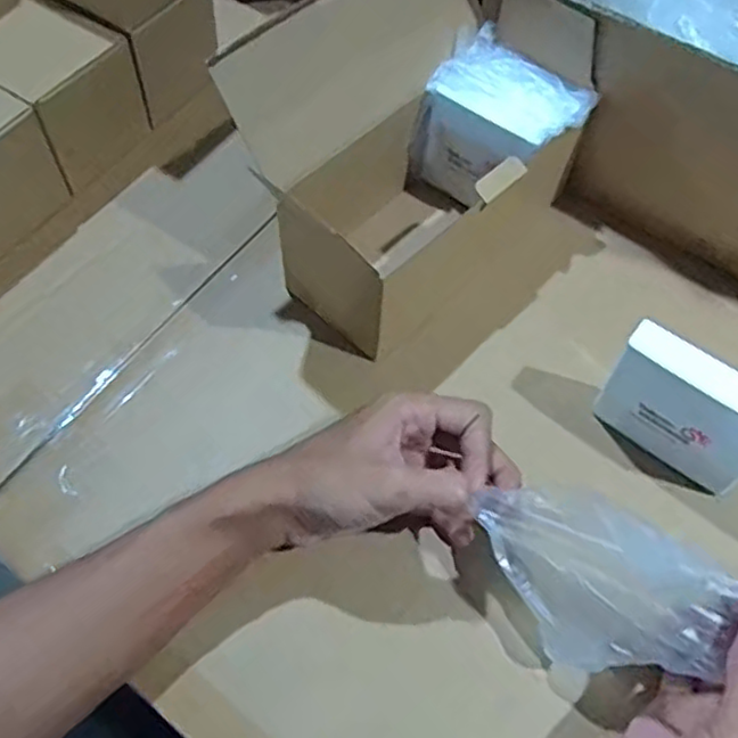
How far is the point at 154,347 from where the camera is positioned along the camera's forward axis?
1.622ft

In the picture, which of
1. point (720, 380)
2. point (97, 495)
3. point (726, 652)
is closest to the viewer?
point (726, 652)

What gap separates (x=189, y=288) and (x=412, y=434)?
21.1cm

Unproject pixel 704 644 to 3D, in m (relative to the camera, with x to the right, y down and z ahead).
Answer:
(0.149, 0.121, 0.363)

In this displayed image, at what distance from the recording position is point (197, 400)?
0.47m

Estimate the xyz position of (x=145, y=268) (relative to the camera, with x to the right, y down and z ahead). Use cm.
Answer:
(-16.3, -7.4, 52.1)

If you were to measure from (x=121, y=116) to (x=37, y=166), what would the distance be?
0.09 m

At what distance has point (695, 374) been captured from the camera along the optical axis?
16.13 inches

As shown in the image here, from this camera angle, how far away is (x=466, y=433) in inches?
15.93

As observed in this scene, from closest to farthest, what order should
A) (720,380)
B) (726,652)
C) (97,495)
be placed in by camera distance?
1. (726,652)
2. (720,380)
3. (97,495)

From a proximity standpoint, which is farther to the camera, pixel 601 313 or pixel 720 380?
pixel 601 313

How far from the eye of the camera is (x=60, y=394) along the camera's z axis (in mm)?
476

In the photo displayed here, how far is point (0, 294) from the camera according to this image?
1.672 feet

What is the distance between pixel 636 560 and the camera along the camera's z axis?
1.230 ft

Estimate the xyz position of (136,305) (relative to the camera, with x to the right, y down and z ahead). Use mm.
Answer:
(-165, -46, 508)

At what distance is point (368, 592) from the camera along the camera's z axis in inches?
16.87

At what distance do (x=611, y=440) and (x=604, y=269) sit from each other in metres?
0.13

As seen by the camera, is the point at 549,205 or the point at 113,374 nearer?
the point at 113,374

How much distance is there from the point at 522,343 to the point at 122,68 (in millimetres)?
357

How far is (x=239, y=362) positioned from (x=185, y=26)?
0.28 metres

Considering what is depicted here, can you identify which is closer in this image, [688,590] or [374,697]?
[688,590]

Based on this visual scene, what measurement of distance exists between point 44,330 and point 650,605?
1.303 feet

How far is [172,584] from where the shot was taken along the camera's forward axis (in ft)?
1.23
